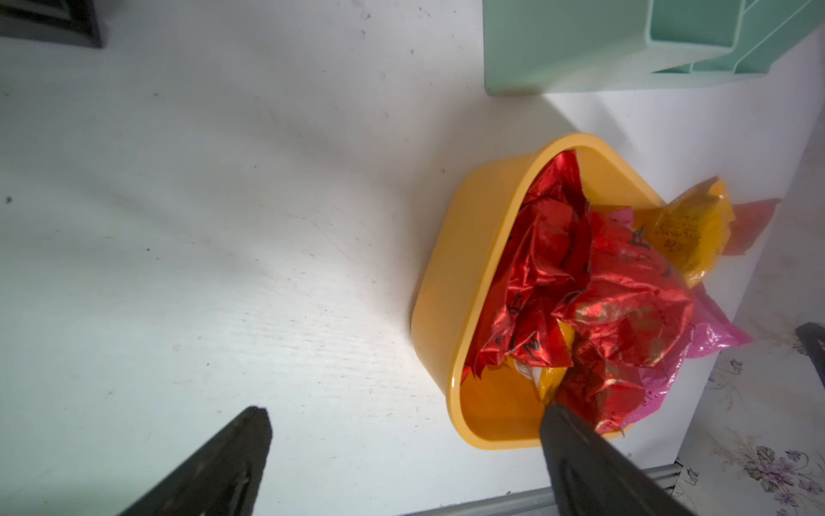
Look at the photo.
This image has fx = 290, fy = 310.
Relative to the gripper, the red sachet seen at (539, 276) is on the right.
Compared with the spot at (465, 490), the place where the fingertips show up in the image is higher.
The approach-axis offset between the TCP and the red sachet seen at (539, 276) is 48 mm.
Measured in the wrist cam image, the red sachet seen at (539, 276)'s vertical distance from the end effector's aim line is 22 mm up.
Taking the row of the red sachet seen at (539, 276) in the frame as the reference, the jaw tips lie below it.
